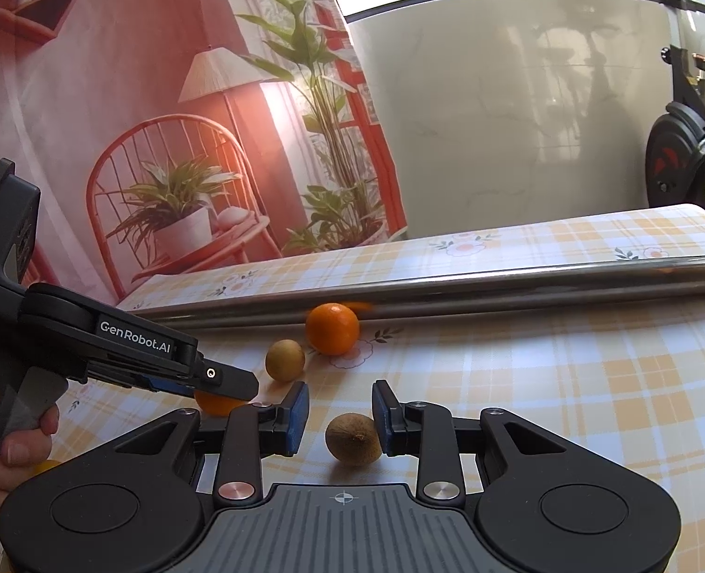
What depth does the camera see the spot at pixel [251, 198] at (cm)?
83.6 centimeters, roughly.
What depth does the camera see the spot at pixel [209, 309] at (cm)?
31.5 centimeters, roughly.
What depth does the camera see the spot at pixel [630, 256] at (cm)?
22.7 centimeters, roughly.
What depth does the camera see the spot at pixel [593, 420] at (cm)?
13.0 centimeters, roughly.
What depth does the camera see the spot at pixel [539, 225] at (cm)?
32.7 centimeters, roughly.
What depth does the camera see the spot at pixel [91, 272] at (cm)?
60.2 centimeters, roughly.
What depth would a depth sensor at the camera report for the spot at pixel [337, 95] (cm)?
I'd estimate 93.9 centimeters.
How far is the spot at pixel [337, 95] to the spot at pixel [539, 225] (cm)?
roughly 83.1 centimeters
